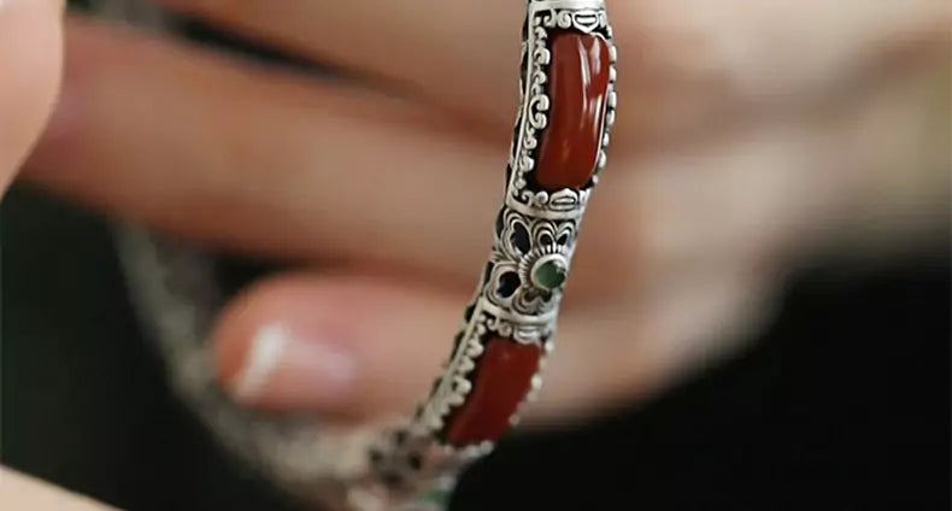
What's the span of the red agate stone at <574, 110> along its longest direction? 13 mm
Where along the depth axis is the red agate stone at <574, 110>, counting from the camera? 176 mm
